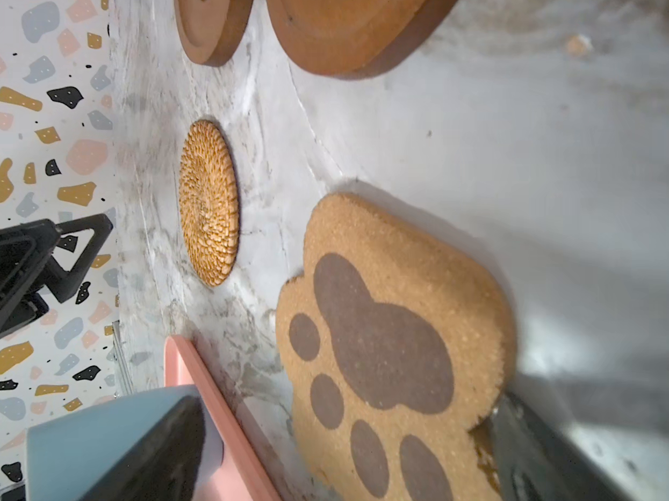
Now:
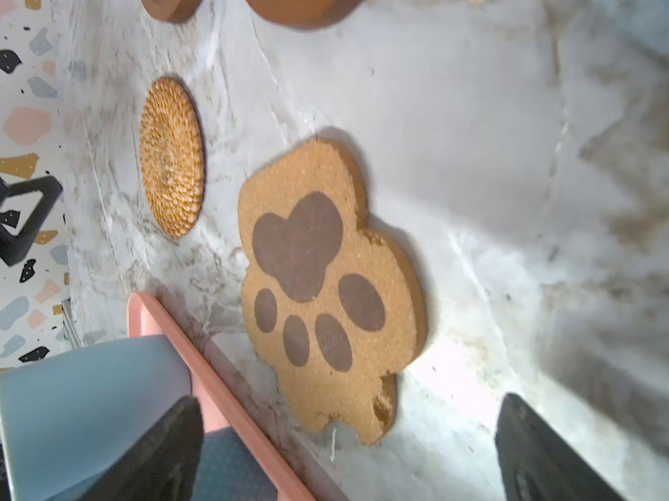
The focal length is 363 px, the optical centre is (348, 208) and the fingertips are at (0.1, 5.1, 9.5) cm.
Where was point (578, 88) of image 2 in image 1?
out of view
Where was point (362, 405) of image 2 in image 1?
out of view
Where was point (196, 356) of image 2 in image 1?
[227, 416]
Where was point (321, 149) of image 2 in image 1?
[363, 216]
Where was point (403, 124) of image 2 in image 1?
[471, 199]
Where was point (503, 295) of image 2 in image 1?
[623, 460]
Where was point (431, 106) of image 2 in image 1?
[511, 181]
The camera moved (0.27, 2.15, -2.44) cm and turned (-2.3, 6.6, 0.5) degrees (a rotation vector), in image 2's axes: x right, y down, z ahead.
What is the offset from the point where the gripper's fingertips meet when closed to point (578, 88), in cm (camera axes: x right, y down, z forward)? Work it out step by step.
Match in image 1: out of view, so can't triangulate
Depth by eye ~ 9.1 cm
Right of the camera ~ 5.8 cm
Down from the camera ~ -2.8 cm
From the fingertips = (right, down, depth) - fingertips = (5.8, -2.8, 9.1) - (0.1, 5.1, 9.5) = (5.7, -7.9, -0.4) cm
Between the fingers? no
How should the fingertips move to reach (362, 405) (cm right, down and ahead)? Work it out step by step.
Match in image 1: out of view, so can't triangulate
Depth by eye ~ 14.6 cm
Right of the camera ~ 0.6 cm
Down from the camera ~ 7.4 cm
From the fingertips = (right, down, depth) - fingertips = (0.6, 7.4, 14.6) - (0.1, 5.1, 9.5) = (0.5, 2.3, 5.1) cm
Between the fingers? no
